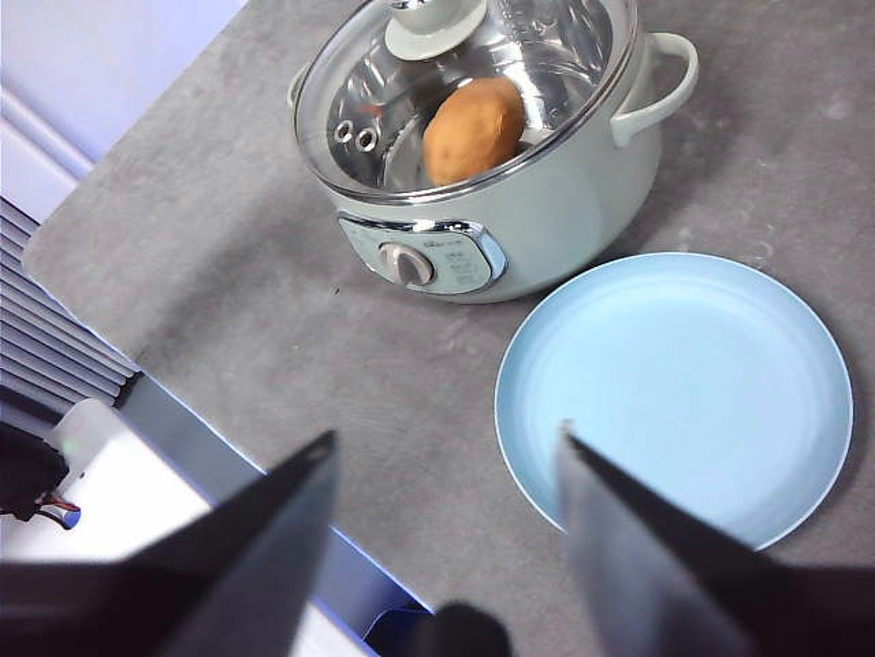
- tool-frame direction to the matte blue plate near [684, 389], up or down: Down
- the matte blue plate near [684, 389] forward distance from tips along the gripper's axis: 0.227 metres
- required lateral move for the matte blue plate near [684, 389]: Right
